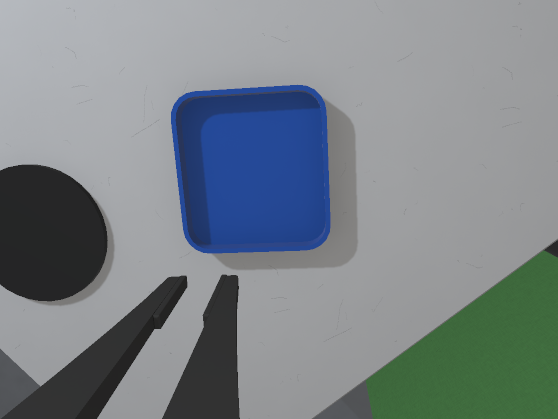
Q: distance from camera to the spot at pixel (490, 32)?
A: 8.5 inches
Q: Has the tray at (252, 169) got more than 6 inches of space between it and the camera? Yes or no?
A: yes
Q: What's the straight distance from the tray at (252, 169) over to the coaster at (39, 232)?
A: 6.1 inches
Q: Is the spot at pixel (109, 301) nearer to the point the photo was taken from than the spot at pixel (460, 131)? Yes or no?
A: no
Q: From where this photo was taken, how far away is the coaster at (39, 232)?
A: 10.5 inches
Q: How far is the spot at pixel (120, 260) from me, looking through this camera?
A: 10.6 inches
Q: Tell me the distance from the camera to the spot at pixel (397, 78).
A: 8.9 inches
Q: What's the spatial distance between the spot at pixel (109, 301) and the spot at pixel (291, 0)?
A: 9.2 inches
